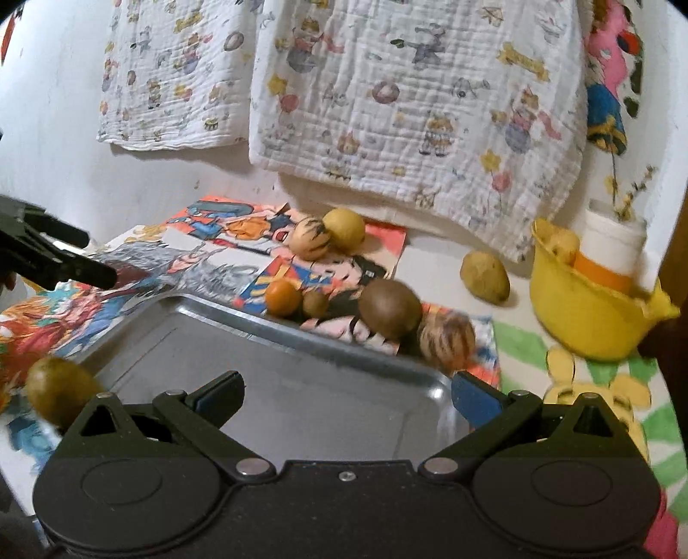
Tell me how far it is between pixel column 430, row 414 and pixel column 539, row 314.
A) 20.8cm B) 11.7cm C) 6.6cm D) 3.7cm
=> A
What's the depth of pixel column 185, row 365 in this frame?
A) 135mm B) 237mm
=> B
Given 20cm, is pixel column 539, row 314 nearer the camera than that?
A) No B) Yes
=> A
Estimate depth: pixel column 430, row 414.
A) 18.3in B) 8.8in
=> B
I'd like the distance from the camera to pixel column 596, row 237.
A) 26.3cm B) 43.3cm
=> A
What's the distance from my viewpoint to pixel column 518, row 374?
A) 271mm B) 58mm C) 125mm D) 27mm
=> A
